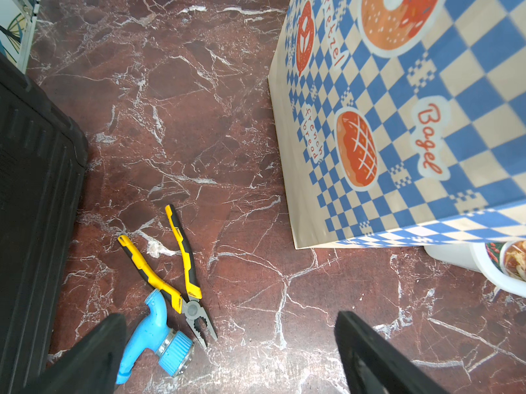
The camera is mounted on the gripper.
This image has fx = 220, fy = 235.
[INFO] wrist frame vert delta from the gripper axis to the blue-and-white checkered paper bag near (427, 119): 2.8 in up
[INFO] the blue-and-white checkered paper bag near (427, 119) left/right from fingers: 3.6 in to the right
[INFO] the blue-and-white checkered paper bag near (427, 119) camera distance: 4.0 in
